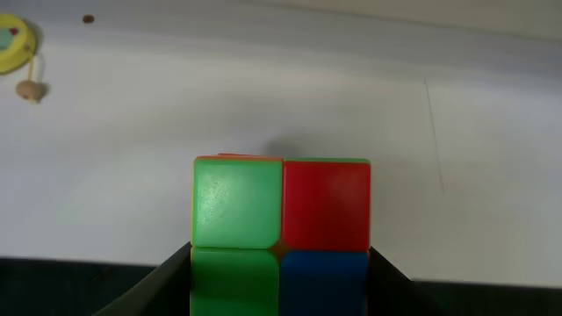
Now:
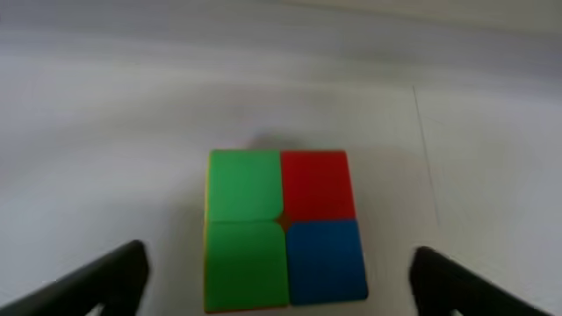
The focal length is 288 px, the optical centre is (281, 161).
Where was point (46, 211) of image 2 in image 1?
[116, 165]
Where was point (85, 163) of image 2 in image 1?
[145, 130]
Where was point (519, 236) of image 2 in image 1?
[506, 208]
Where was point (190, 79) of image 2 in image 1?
[228, 67]
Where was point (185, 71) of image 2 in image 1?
[224, 61]
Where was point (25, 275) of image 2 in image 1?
[101, 210]
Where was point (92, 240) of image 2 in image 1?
[150, 188]
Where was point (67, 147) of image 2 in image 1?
[130, 117]
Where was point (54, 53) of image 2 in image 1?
[120, 44]
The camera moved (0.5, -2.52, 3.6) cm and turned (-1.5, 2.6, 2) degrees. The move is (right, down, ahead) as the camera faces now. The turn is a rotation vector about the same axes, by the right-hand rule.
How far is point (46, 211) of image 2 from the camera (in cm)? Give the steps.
Same point in image 1: (116, 165)
Lens distortion: small
Without the rotation = (116, 165) rotated by (1.5, -2.6, -2) degrees = (98, 164)
Disparity in x = 98 - 46 = 52 px
Pixels from centre = 98 - 281 = -183 px
Depth = (focal length · move right - pixels from centre · move ahead) / disparity = (288 · 0.5 - (-183) · 3.6) / 52 = (144 - (-658.8)) / 52 = 802.8 / 52 = 15.4 cm
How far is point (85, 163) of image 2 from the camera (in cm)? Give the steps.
Same point in image 1: (145, 130)
Lens distortion: small
Without the rotation = (145, 130) rotated by (1.5, -2.6, -2) degrees = (127, 127)
Disparity in x = 127 - 85 = 42 px
Pixels from centre = 127 - 281 = -154 px
Depth = (focal length · move right - pixels from centre · move ahead) / disparity = (288 · 0.5 - (-154) · 3.6) / 42 = (144 - (-554.4)) / 42 = 698.4 / 42 = 16.6 cm
